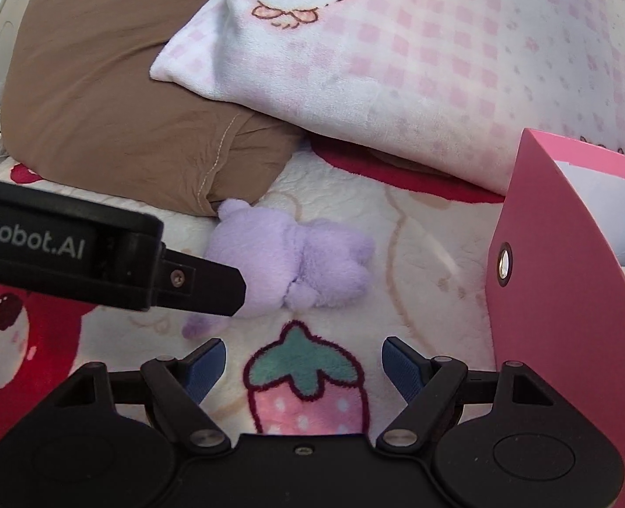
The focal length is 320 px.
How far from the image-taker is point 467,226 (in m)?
0.225

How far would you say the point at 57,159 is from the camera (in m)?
0.306

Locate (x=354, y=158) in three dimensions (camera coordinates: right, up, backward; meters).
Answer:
(0.039, 0.088, -0.291)

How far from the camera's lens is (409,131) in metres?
0.228

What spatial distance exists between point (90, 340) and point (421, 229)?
0.794 feet

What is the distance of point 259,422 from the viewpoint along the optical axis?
0.458 feet

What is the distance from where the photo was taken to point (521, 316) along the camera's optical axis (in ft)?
0.438

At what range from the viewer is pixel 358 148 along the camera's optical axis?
304 millimetres

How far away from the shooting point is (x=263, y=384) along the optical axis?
155 mm

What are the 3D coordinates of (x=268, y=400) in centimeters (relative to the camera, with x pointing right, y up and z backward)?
(-2.1, -7.1, -14.8)

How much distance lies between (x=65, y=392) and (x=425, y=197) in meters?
0.255

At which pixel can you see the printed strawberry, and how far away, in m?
(307, 387), 0.152 m

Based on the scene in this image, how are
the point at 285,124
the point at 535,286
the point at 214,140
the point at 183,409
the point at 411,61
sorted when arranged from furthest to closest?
1. the point at 285,124
2. the point at 214,140
3. the point at 411,61
4. the point at 535,286
5. the point at 183,409

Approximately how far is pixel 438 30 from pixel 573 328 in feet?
0.750

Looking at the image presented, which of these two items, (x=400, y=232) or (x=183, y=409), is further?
(x=400, y=232)

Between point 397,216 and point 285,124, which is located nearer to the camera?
point 397,216

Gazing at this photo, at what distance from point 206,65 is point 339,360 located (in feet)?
0.815

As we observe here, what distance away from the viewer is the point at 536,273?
123 millimetres
